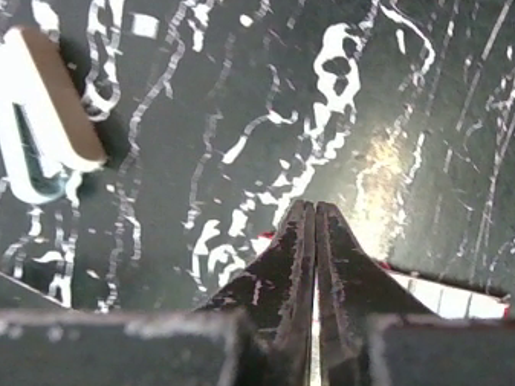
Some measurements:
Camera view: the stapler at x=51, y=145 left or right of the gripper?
left
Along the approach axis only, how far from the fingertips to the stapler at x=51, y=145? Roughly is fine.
0.14 meters
